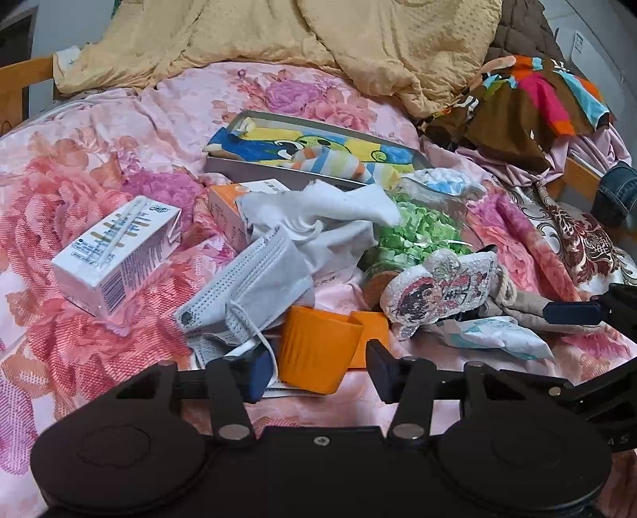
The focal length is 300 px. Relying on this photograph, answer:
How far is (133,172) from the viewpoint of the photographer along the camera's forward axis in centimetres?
25.3

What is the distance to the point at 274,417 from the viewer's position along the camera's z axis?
13.9 centimetres

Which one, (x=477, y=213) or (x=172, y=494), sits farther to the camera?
(x=477, y=213)

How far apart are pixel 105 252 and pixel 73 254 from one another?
0.027m

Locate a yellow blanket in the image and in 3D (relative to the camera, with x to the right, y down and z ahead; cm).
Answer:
[278, 36], at (-10.5, -57.5, 54.1)

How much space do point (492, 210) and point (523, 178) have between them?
0.449 ft

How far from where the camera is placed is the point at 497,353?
190mm

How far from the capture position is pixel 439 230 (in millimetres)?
271

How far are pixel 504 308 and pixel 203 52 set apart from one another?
2.445ft

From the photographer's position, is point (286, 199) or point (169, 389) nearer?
point (169, 389)

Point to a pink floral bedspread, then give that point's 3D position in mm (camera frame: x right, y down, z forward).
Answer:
(99,167), at (-234, -113, 234)

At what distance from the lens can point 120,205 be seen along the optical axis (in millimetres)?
222

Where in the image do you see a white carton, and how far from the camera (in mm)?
(116, 259), 160 mm

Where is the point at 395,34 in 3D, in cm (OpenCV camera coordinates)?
(22.3, -73.2, 66.8)

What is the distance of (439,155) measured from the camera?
0.553m

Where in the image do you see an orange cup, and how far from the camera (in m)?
[314,351], 0.145 m

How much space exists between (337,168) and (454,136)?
0.383 meters

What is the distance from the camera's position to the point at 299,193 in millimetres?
188

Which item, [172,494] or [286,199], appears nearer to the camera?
[172,494]

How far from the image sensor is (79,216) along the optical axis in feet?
0.587

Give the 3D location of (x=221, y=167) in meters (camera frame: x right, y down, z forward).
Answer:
(-0.114, -0.122, 0.310)

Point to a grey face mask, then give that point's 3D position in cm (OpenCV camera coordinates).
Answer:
(254, 287), at (-3.3, 0.6, 14.3)
